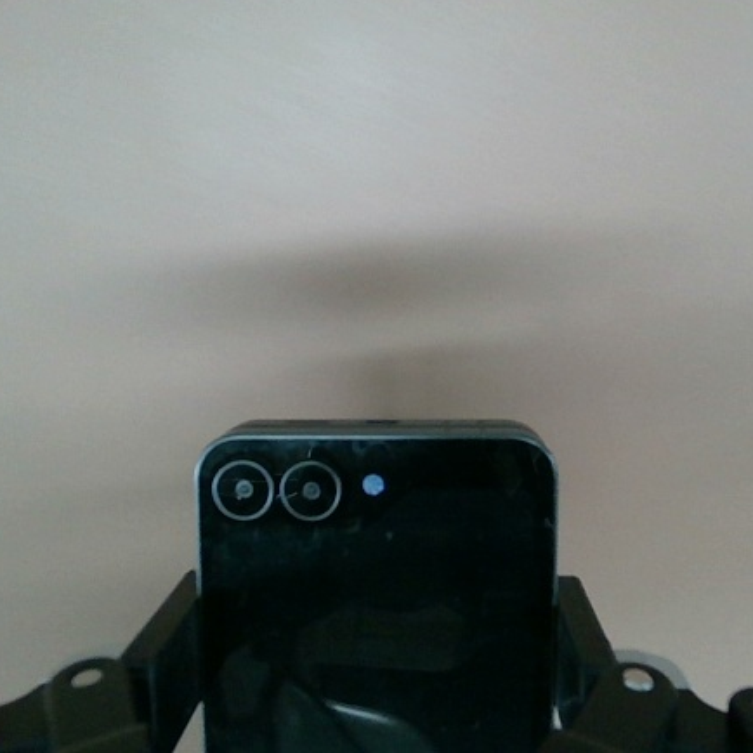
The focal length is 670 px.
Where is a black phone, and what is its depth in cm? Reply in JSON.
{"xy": [375, 575], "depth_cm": 13.3}
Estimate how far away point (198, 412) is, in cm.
30.0
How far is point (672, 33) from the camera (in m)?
0.279
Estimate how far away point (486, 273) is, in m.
0.297
